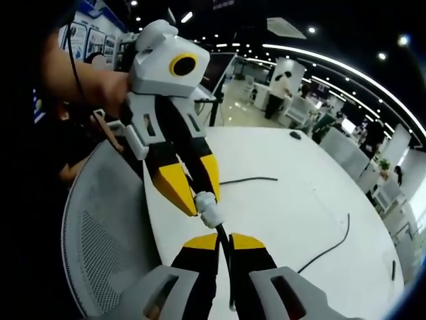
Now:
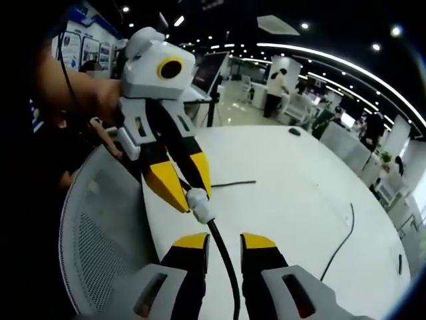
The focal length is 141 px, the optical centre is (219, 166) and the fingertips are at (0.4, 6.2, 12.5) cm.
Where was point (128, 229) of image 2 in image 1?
[130, 225]
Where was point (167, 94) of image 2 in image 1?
[178, 91]
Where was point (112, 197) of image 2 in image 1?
[113, 193]
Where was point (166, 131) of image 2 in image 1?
[176, 131]
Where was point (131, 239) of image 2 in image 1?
[132, 235]
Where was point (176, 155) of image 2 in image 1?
[184, 155]
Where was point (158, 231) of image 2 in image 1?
[159, 229]
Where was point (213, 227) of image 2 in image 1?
[222, 231]
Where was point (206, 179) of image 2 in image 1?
[215, 183]
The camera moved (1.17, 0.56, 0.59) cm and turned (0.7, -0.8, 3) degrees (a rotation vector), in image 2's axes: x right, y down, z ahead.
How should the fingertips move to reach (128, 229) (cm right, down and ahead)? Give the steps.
Match in image 1: (130, 225)
Lens distortion: too large to triangulate
Estimated depth ≈ 23.6 cm
Right of the camera ≈ -19.4 cm
Down from the camera ≈ 13.5 cm
From the fingertips = (right, down, depth) − fingertips = (-19.4, 13.5, 23.6) − (0.4, 6.2, 12.5) = (-19.8, 7.3, 11.1) cm
Between the fingers? no
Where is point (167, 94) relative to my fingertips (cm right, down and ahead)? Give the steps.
Match in image 1: (178, 91)
Lens distortion: too large to triangulate
Estimated depth ≈ 14.5 cm
Right of the camera ≈ -6.2 cm
Down from the camera ≈ -8.6 cm
From the fingertips = (right, down, depth) − fingertips = (-6.2, -8.6, 14.5) − (0.4, 6.2, 12.5) = (-6.6, -14.8, 2.0) cm
Between the fingers? no
